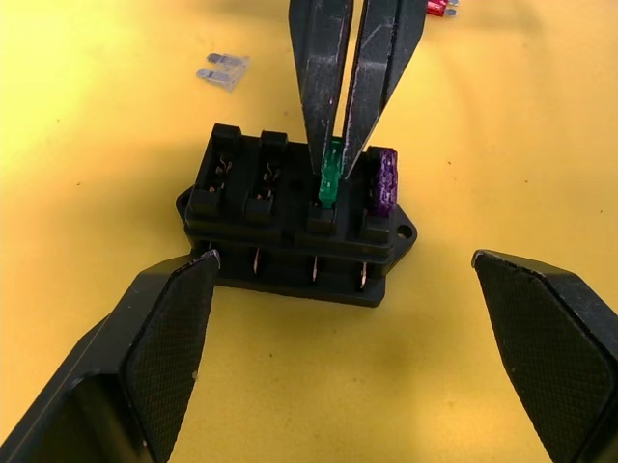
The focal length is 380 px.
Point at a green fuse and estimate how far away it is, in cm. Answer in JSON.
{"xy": [330, 179], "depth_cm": 10.9}
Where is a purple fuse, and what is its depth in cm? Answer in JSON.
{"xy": [383, 181], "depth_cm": 10.8}
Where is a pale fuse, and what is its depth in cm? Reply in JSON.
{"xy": [224, 71], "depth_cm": 17.0}
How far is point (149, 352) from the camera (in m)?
0.063
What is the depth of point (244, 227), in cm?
11.1
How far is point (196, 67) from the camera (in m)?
0.172
